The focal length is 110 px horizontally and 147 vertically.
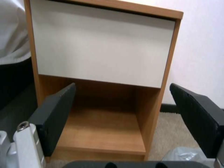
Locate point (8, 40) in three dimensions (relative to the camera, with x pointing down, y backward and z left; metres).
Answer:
(-0.082, -0.293, 0.271)

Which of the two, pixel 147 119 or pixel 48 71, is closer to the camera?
pixel 48 71

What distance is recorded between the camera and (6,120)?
13.81 inches

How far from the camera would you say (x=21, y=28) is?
0.336m

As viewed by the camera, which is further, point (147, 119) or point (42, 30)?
point (147, 119)

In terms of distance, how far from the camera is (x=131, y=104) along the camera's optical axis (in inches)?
25.48

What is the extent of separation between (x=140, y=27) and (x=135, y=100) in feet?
1.218

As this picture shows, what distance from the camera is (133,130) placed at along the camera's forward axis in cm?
50.8

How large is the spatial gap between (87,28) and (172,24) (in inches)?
8.44

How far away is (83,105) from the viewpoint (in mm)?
595

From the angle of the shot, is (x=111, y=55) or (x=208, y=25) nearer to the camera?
(x=111, y=55)

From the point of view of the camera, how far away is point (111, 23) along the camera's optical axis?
0.281 meters

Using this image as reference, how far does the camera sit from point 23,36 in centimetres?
34.9

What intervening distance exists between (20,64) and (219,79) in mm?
1027

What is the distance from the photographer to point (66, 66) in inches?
12.28

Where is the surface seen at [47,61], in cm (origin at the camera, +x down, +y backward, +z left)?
(-4.3, -30.5, 17.5)

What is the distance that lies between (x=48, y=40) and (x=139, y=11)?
231 millimetres
